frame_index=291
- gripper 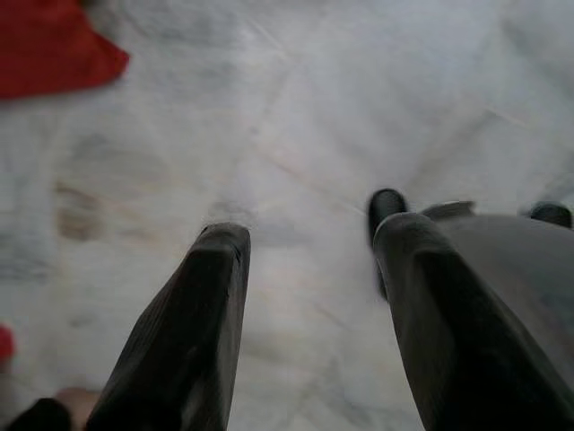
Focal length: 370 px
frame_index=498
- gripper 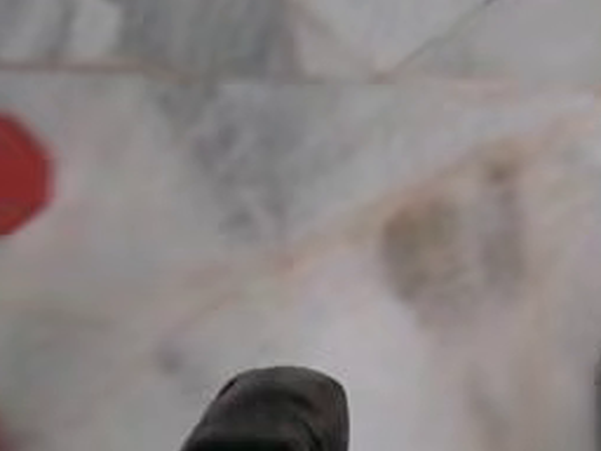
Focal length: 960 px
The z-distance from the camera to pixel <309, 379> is 9.7 centimetres.
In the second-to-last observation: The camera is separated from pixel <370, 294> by 62.4 centimetres.
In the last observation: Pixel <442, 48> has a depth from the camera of 62.2 centimetres.
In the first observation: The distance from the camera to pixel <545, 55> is 55.0 centimetres.
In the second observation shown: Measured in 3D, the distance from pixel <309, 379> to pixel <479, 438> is 52.9 centimetres.
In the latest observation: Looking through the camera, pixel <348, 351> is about 62.6 centimetres away.
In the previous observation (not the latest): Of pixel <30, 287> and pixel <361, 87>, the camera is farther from pixel <30, 287>.
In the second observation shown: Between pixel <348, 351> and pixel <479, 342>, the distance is 8.7 centimetres.
